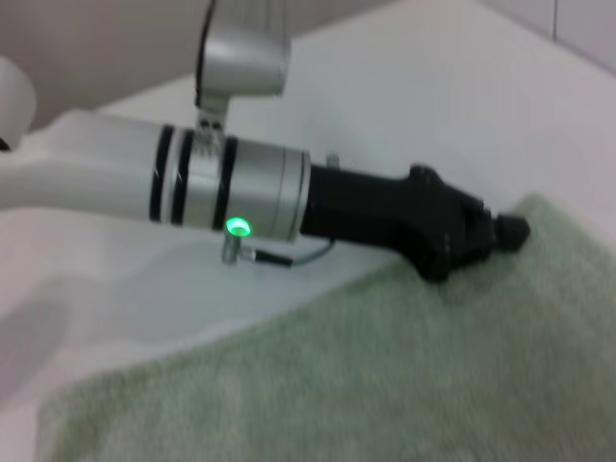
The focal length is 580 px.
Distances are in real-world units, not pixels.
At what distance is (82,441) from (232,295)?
5.18 inches

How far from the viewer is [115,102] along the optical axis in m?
0.691

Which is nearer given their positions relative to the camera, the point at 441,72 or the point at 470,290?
the point at 470,290

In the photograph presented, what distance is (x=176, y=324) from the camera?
40.2cm

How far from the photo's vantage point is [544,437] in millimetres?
288

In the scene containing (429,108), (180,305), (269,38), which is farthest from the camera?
(429,108)

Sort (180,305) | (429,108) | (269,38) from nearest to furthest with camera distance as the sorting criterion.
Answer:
(269,38)
(180,305)
(429,108)

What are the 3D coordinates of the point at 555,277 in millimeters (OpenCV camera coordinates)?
(146, 28, 356)

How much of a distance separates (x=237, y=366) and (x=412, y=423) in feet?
0.359

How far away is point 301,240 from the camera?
0.435 meters

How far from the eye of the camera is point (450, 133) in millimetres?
492

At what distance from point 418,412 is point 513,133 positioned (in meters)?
0.262

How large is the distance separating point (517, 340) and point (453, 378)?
1.73 inches

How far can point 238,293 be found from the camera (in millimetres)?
412

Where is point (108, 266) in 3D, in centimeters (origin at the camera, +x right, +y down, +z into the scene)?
(-16.2, 2.7, 46.2)

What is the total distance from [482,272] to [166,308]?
0.714 ft

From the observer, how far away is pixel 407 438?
0.989 feet

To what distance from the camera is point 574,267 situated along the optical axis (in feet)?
1.177

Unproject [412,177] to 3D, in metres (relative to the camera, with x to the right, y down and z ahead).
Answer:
(0.062, -0.035, 0.367)

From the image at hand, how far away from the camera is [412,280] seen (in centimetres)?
37.1

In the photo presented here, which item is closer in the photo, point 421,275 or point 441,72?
point 421,275

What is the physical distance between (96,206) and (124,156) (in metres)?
0.033

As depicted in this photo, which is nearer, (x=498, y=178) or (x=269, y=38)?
(x=269, y=38)
